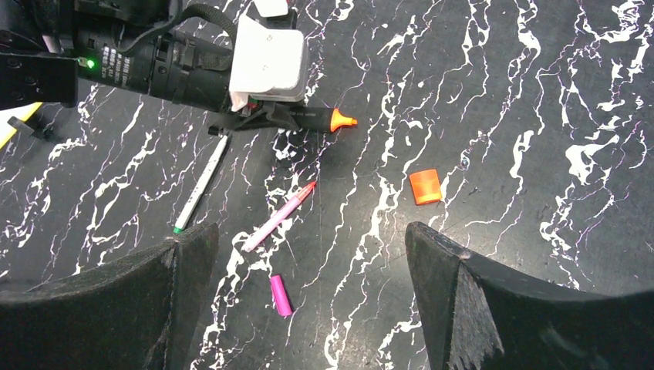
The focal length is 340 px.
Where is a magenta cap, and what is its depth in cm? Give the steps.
Position in the image: (281, 295)
Edge pixels: (273, 276), (286, 316)
Size in the image = sqrt((286 - 273)**2 + (316 - 276)**2) = 42 px
Physical size ~ 4.2 cm
Distance from the camera = focal length * physical size / size in the image = 340 * 4.2 / 42 = 34.0 cm
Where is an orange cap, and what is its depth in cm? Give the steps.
Position in the image: (425, 186)
Edge pixels: (422, 170), (429, 202)
Size in the image = sqrt((429 - 422)**2 + (202 - 170)**2) = 33 px
Physical size ~ 3.3 cm
Distance from the camera = focal length * physical size / size in the image = 340 * 3.3 / 33 = 34.0 cm
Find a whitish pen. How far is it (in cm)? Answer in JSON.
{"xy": [200, 185], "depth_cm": 39.5}
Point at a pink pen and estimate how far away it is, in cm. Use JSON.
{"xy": [279, 217], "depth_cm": 36.4}
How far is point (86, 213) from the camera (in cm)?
43.3
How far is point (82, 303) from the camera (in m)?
0.066
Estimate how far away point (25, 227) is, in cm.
45.1
